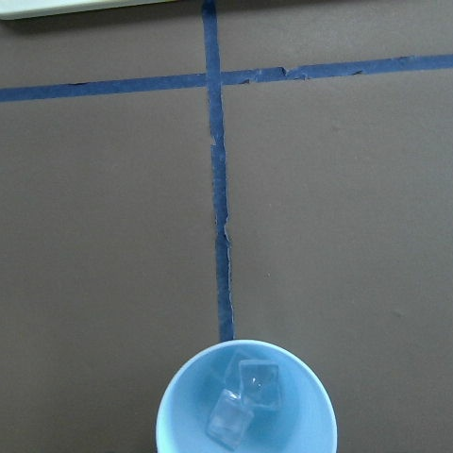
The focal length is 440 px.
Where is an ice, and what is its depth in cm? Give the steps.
Location: (230, 419)
Opposite edges: (212, 410), (246, 428)
Apparent size = sqrt((246 - 212)**2 + (428 - 410)**2) = 38 px
Real size ~ 2.2 cm
Depth = focal length * real size / apparent size = 440 * 2.2 / 38 = 25.5 cm
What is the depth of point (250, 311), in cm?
27.5
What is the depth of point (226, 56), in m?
0.30
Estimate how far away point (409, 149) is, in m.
0.28
